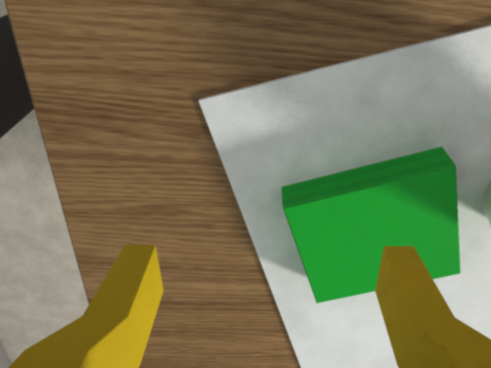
How far does the camera sit from the box at (373, 218), in cm? No need to be exact. Just the number.
=> 23
Pick the nearer of the point at (413, 15) and the point at (77, 308).
=> point at (413, 15)
What distance separates the point at (247, 329) from the camera, in cm? No need to be exact. Just the number.
=> 33
Is it the point at (95, 209) or the point at (184, 106) that's closer to the camera?
=> point at (184, 106)
Which has the larger depth value, the point at (151, 233) or the point at (119, 129)?
=> point at (151, 233)
